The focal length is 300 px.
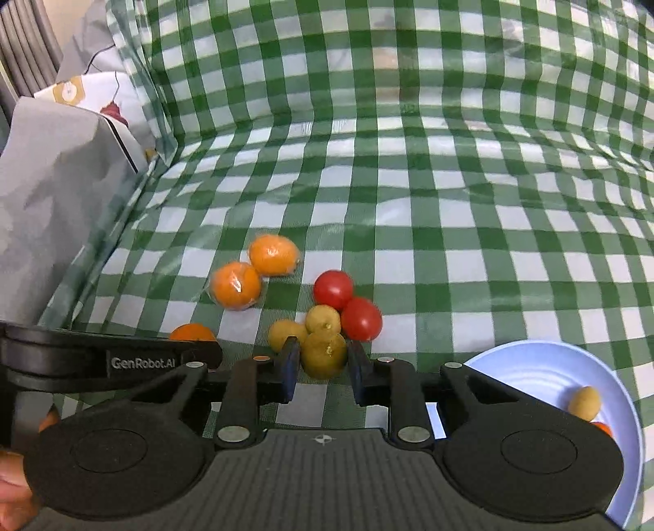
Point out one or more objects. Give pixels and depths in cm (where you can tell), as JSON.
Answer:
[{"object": "yellow fruit", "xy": [585, 404]}, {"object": "yellow-green fruit", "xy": [324, 355], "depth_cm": 13.4}, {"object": "pale blue bowl", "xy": [531, 367], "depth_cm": 16.7}]

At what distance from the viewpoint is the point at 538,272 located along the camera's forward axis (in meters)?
0.216

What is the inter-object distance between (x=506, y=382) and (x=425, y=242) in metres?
0.134

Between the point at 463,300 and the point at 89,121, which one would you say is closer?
the point at 463,300

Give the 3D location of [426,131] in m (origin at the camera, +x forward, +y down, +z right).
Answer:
(0.340, -0.178, 0.128)

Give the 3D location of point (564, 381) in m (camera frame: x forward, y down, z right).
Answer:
(0.156, 0.076, 0.169)

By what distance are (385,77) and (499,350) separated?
0.360m

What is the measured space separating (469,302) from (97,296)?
1.184ft

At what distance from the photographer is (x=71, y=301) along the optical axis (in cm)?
24.9

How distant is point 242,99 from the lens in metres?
0.384

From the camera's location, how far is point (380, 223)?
0.272 metres

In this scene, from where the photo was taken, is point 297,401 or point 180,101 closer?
point 297,401

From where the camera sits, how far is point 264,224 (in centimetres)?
29.2

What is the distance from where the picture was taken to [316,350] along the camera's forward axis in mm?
135

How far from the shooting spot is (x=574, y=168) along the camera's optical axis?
0.893 feet

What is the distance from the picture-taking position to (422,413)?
0.214 feet

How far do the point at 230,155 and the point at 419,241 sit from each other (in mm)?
277

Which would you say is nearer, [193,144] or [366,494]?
[366,494]
